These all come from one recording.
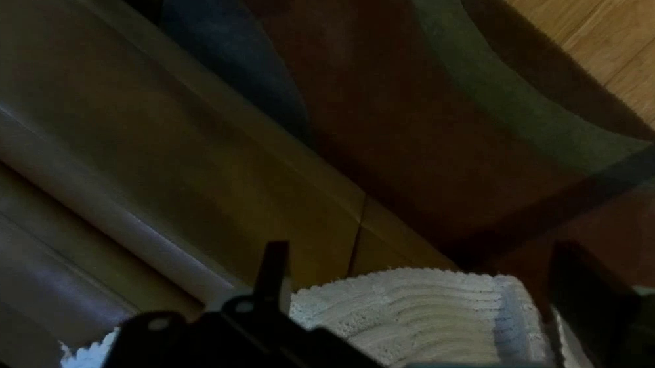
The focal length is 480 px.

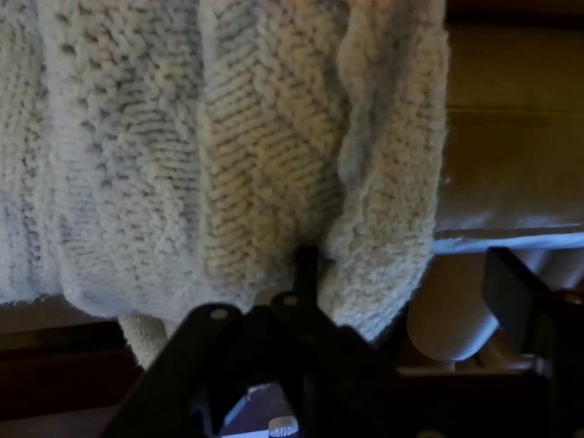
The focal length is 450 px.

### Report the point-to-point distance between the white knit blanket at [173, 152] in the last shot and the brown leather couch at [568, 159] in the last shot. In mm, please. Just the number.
210

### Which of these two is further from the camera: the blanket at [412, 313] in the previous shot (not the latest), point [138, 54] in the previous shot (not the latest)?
point [138, 54] in the previous shot (not the latest)

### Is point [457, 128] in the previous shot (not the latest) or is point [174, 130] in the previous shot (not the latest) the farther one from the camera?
point [457, 128] in the previous shot (not the latest)

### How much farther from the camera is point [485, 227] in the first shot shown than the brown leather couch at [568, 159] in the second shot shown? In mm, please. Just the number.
940

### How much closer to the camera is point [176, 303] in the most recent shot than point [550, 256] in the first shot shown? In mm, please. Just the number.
985

